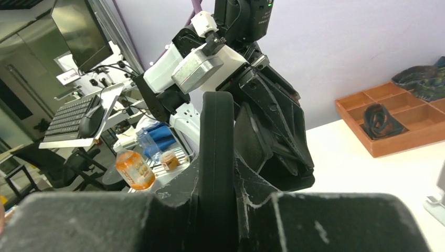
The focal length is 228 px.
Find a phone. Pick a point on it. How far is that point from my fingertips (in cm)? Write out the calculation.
Where the fingertips would meet: at (219, 152), depth: about 15.0 cm
Phone: at (216, 126), depth: about 9.9 cm
Forward = object depth - fingertip depth = 9.9 - 15.0 = -5.1 cm
Right of the fingertips: about -0.1 cm
Down from the fingertips: about -1.7 cm
Straight-line distance = sqrt(forward^2 + right^2 + down^2) = sqrt((-5.1)^2 + (-0.1)^2 + (-1.7)^2) = 5.4 cm
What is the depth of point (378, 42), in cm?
67.0
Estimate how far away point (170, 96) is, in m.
0.54
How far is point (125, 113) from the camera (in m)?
0.79
